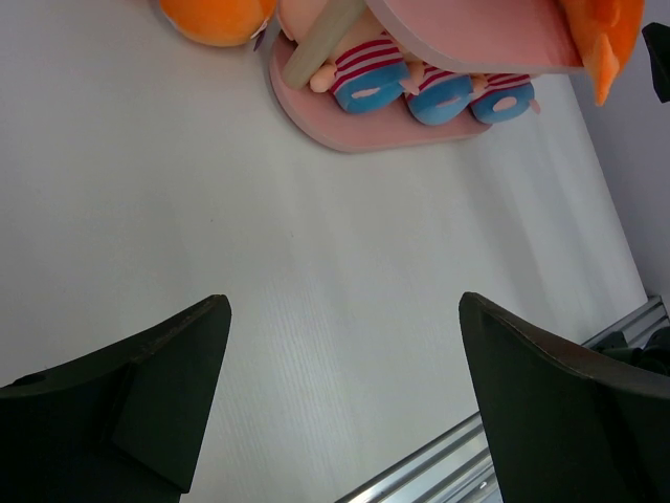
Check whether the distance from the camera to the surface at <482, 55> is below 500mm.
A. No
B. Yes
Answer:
B. Yes
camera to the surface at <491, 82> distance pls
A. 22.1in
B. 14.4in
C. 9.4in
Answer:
A. 22.1in
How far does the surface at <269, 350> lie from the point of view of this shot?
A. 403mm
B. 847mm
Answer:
A. 403mm
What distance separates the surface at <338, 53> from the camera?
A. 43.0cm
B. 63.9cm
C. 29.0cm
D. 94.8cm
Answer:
A. 43.0cm
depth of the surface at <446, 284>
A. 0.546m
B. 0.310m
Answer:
A. 0.546m
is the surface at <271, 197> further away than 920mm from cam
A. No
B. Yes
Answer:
A. No
